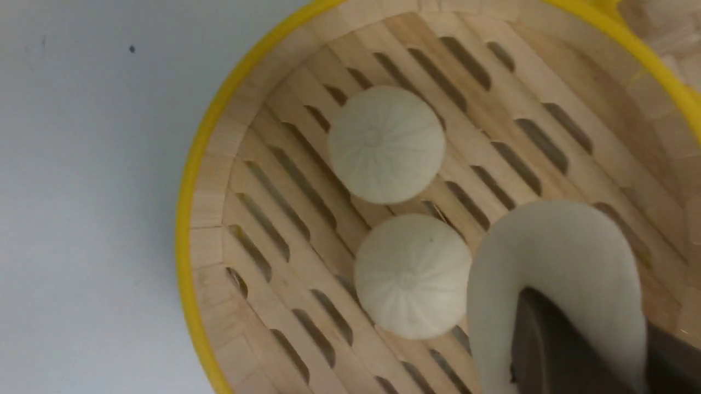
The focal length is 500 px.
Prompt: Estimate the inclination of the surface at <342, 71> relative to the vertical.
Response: 80°

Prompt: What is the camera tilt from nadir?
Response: 16°

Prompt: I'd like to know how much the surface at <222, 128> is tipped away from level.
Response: 82°

